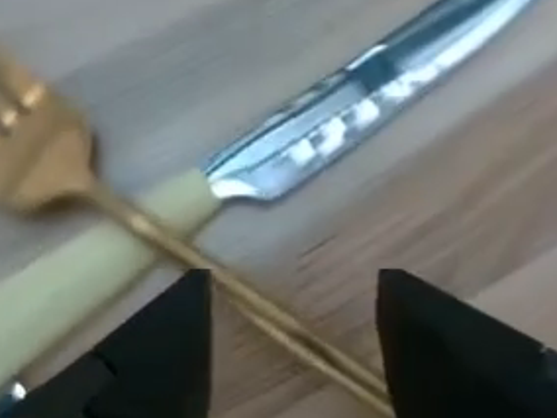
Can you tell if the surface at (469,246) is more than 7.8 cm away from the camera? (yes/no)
yes
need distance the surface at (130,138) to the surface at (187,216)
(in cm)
Measured point to point, the surface at (130,138) and the surface at (187,216) are 2.2 cm apart.
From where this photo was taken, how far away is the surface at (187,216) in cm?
The camera sees the surface at (187,216) at a depth of 14.0 cm.
